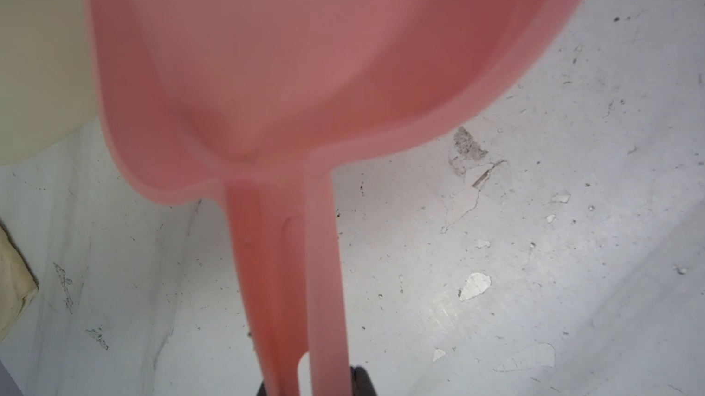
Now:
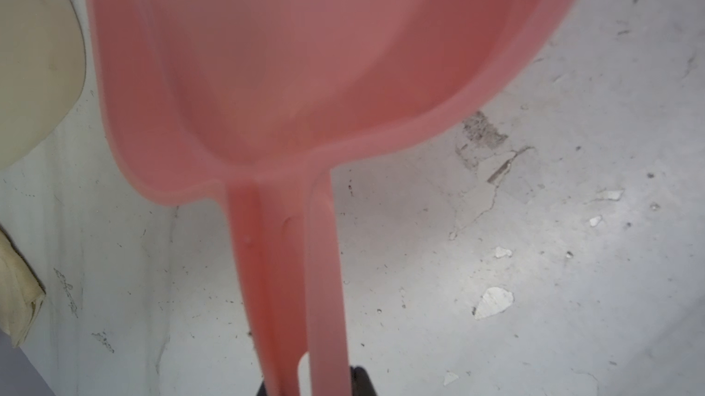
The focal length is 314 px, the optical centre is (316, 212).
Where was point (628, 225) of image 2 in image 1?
[573, 221]
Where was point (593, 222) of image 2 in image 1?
[549, 219]
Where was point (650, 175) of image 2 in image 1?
[587, 184]
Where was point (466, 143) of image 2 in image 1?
[457, 155]
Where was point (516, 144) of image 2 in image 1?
[494, 158]
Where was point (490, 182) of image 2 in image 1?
[474, 186]
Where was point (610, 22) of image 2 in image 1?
[558, 74]
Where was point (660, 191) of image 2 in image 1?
[594, 196]
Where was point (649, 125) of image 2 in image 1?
[585, 148]
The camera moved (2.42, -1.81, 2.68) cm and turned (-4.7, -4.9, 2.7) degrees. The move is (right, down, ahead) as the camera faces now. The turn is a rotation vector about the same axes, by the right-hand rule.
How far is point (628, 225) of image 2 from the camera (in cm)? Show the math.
Same point in image 1: (573, 221)
Lens distortion: small
Without the rotation = (573, 221) rotated by (4.7, 4.9, -2.7) degrees = (622, 181)
Disparity in y = 181 - 225 = -44 px
Pixels from centre = 181 - 212 = -31 px
Depth = (focal length · move down - pixels from centre · move ahead) / disparity = (314 · (-1.81) - (-31) · 2.68) / (-44) = (-568.34 - (-83.08)) / (-44) = -485.26 / (-44) = 11.0 cm
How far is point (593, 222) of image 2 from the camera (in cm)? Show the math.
Same point in image 1: (549, 219)
Lens distortion: small
Without the rotation = (549, 219) rotated by (4.7, 4.9, -2.7) degrees = (594, 180)
Disparity in y = 180 - 222 = -42 px
Pixels from centre = 180 - 212 = -32 px
Depth = (focal length · move down - pixels from centre · move ahead) / disparity = (314 · (-1.81) - (-32) · 2.68) / (-42) = (-568.34 - (-85.76)) / (-42) = -482.58 / (-42) = 11.5 cm
